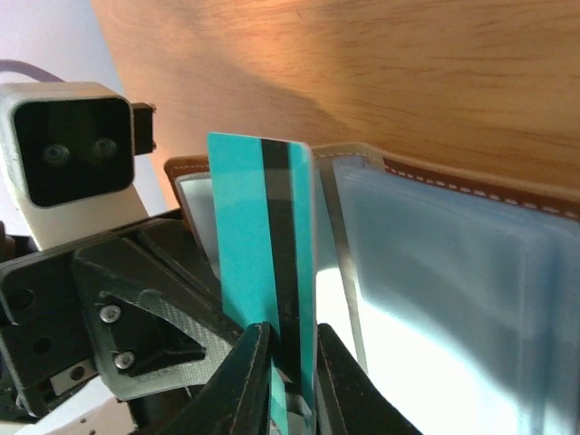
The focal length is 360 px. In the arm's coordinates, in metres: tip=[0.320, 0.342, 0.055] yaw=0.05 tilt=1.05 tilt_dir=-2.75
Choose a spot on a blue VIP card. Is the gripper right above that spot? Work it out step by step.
Blue VIP card: pixel (263, 178)
Going straight down, the gripper lands at: (385, 286)
Error right in the image ≈ -0.021 m
Error up in the image ≈ 0.038 m
Image right, in the arm's axes = (cos(yaw), sin(yaw)) = (cos(0.05), sin(0.05)) = (0.999, 0.050)
Image up, in the arm's axes = (-sin(yaw), cos(yaw)) = (-0.050, 0.999)
Move = error right · image right + error up · image up = -0.021 · (0.999, 0.050) + 0.038 · (-0.050, 0.999) = (-0.023, 0.037) m
Target = tip + move = (0.320, 0.342) + (-0.023, 0.037) = (0.297, 0.379) m
Length of the move = √((-0.023)² + 0.037²) = 0.044 m
Lined up (within 0.02 m)? 0.044 ≥ 0.02, so no
